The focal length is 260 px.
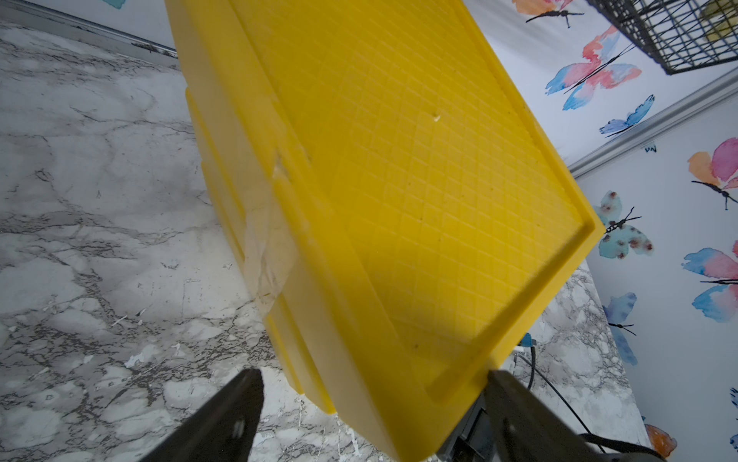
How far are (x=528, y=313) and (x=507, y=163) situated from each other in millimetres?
76

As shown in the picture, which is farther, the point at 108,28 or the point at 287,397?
the point at 108,28

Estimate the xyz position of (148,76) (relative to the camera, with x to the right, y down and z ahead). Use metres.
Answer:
(-0.261, -0.173, 0.299)

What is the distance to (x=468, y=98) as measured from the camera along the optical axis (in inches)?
5.75

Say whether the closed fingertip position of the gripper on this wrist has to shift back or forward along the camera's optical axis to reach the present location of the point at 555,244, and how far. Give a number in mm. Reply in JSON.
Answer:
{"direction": "forward", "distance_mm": 42}

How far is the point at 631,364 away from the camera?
53.9 centimetres

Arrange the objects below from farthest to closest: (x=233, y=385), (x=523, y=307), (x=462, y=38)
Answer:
(x=462, y=38), (x=523, y=307), (x=233, y=385)

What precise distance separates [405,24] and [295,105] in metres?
0.09

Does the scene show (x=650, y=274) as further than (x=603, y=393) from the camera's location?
Yes

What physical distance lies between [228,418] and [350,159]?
0.295 feet

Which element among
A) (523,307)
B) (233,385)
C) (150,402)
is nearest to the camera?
(233,385)

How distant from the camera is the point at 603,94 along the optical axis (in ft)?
1.49

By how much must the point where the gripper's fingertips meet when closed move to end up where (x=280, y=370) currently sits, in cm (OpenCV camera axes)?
(-9.2, 7.6, 16.4)

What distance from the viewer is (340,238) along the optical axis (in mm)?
82

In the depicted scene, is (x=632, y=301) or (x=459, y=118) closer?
(x=459, y=118)

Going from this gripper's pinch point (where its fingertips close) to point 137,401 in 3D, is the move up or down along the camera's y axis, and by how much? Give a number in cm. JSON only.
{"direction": "down", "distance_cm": 7.5}

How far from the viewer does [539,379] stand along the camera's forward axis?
1.307ft

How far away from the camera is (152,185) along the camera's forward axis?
264mm

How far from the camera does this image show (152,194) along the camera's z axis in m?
0.26

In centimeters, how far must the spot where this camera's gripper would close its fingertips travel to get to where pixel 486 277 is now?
6.1

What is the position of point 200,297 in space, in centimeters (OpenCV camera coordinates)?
(-16.7, 5.5, 24.9)

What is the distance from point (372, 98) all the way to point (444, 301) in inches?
3.43

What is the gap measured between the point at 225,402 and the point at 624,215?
0.77 metres

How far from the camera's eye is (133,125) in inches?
10.85

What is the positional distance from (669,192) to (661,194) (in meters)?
0.01

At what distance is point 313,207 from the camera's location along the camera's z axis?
0.08 metres

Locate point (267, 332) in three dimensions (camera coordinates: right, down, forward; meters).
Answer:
(-0.102, 0.088, 0.251)
